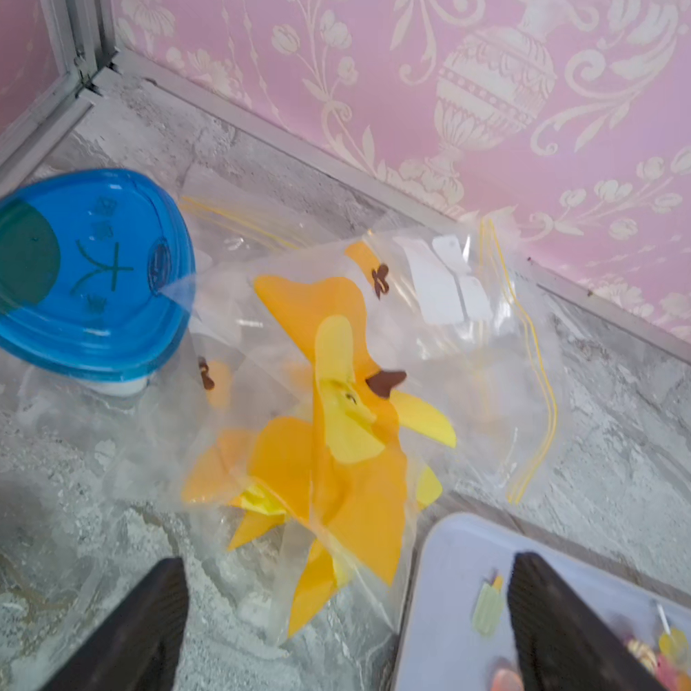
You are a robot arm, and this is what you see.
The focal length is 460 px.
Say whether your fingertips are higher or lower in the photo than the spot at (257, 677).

higher

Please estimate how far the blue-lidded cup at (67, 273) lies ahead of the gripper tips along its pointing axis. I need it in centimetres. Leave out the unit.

12.8

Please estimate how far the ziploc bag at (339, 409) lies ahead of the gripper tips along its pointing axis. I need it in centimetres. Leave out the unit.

7.6

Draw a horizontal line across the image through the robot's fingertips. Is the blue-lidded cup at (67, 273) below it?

no

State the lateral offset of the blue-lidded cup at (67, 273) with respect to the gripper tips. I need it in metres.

0.125 to the left

